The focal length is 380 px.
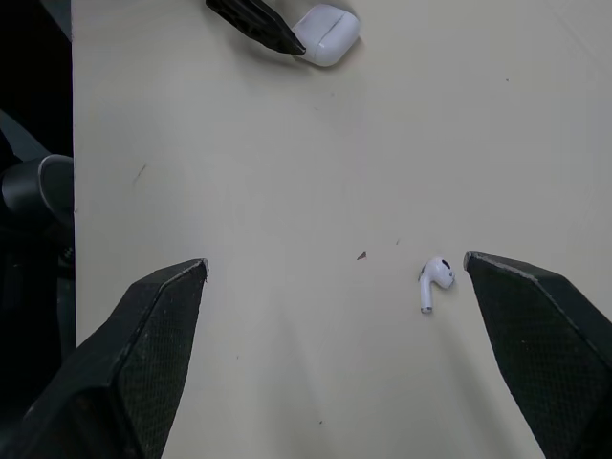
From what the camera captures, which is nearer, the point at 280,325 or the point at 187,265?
the point at 187,265

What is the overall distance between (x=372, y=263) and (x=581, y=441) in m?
0.15

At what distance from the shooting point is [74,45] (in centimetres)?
31.4

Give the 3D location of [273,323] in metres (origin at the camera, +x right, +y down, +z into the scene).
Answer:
(-0.018, 0.048, 0.194)

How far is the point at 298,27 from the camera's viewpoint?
28.3 cm

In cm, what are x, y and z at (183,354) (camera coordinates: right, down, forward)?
(-2.7, 2.7, 8.2)

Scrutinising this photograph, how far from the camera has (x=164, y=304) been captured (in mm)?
74

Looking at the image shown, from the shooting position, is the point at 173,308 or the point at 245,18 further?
the point at 245,18

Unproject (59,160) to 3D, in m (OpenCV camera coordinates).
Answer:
(-0.255, -0.073, 0.382)

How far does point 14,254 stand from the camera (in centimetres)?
30.9

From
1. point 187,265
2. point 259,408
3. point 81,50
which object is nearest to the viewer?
point 187,265

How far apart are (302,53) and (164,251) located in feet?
0.57

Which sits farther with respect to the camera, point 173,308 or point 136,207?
point 136,207

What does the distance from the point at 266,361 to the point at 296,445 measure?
0.04 m

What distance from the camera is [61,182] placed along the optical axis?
37.6cm

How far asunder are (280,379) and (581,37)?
0.35 meters

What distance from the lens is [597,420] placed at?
0.06 m

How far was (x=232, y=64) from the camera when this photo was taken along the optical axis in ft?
0.95

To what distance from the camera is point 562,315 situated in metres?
0.07

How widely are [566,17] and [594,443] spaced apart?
0.37m

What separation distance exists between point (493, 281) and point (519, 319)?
0.042 feet

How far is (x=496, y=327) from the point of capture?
3.50 inches

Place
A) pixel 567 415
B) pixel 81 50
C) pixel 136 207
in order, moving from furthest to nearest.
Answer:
pixel 81 50
pixel 136 207
pixel 567 415
